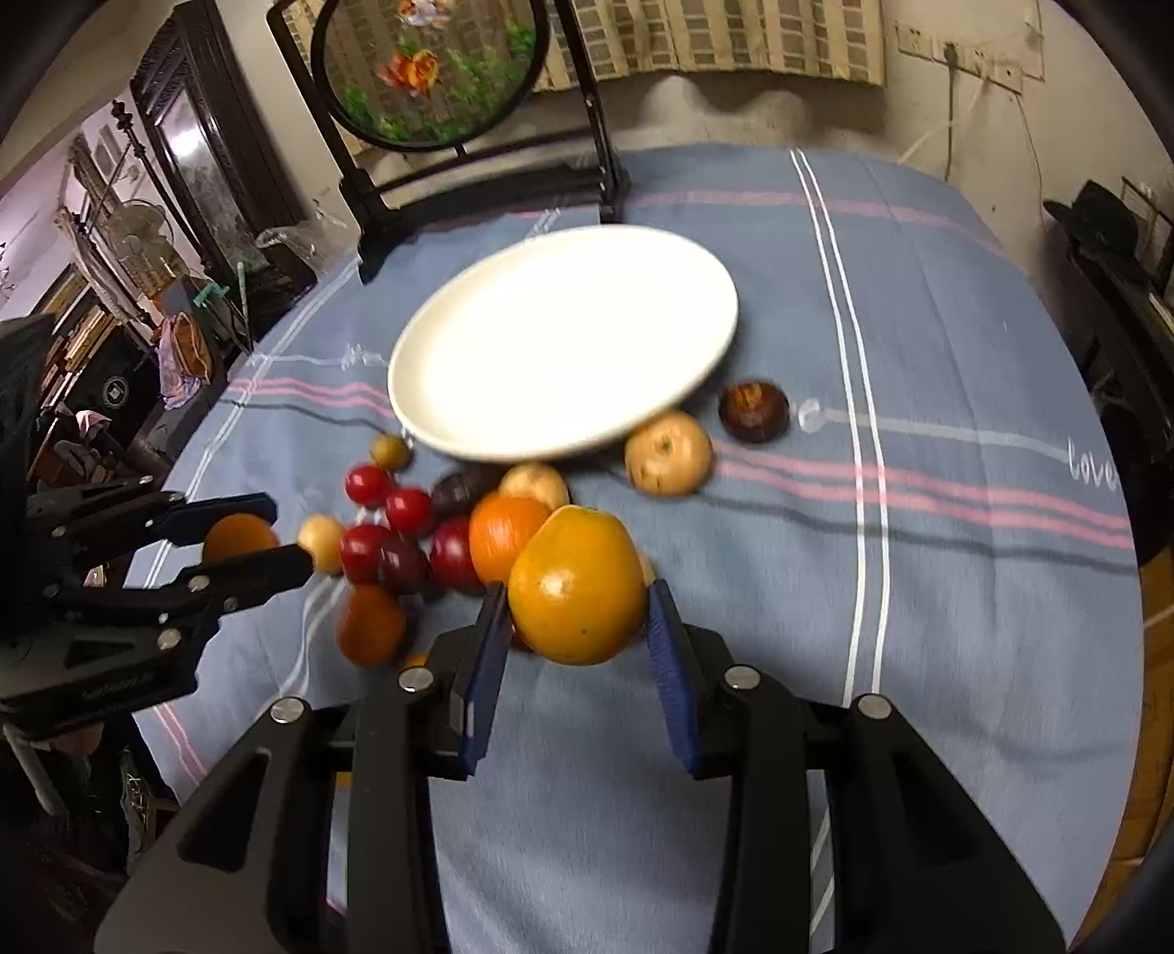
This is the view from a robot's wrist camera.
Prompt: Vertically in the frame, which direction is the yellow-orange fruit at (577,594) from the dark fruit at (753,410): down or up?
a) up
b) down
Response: b)

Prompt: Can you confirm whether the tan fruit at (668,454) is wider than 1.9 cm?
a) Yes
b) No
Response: a)

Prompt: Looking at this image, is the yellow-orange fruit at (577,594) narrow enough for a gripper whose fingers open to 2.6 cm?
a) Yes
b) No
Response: b)

